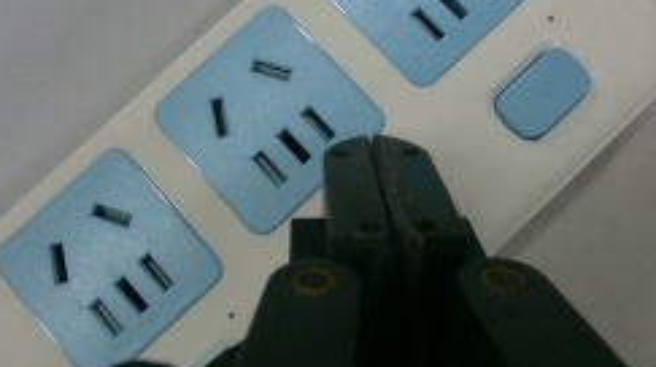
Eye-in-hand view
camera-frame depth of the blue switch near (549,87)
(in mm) Close to 114 mm.
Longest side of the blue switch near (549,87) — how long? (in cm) Maybe 1.9 cm.
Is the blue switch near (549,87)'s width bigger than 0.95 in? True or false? false
